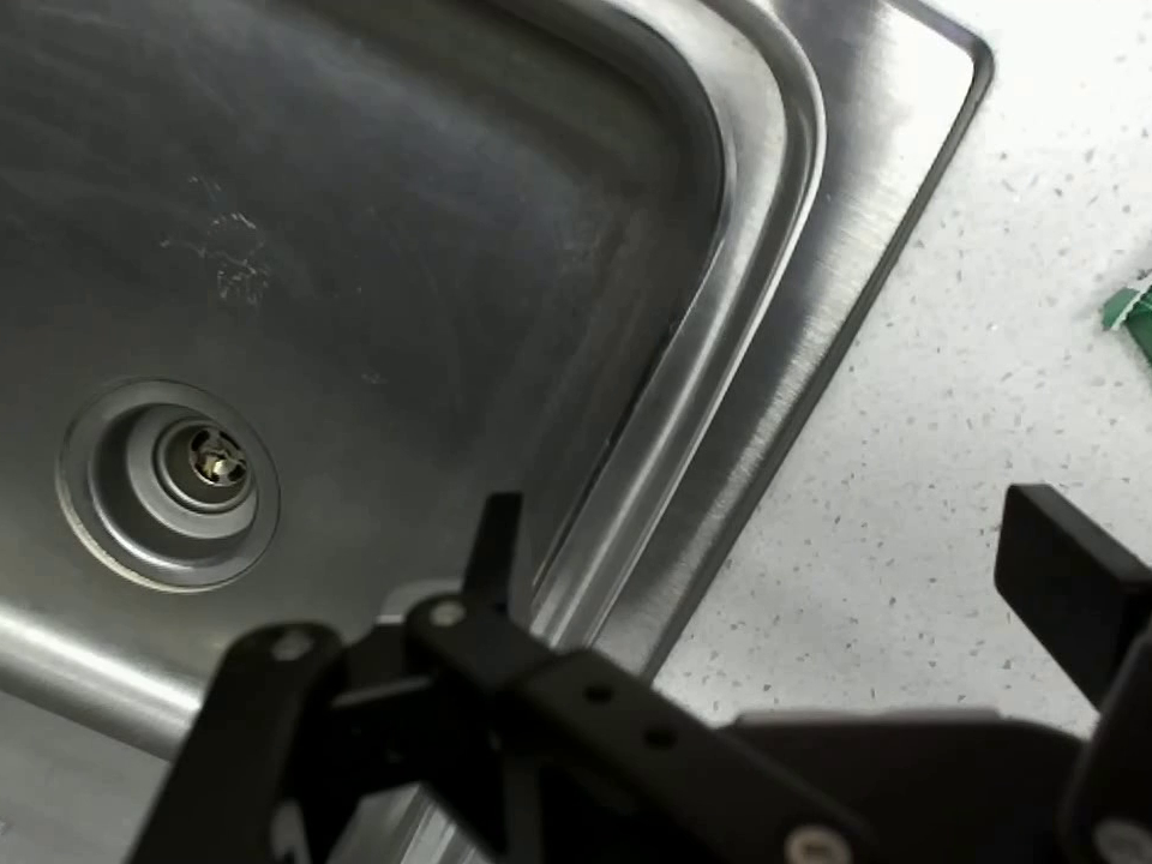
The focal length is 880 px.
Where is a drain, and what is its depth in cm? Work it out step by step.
Position in the image: (167, 478)
Edges: (87, 405), (248, 566)
Apparent size = √((248 - 87)² + (566 - 405)²) = 228 px
Real size ≈ 11.4 cm
Distance = focal length · real size / apparent size = 880 · 11.4 / 228 = 44.0 cm
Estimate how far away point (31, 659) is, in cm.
45.3
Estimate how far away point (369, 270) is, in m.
0.405
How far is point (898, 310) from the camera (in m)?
0.269
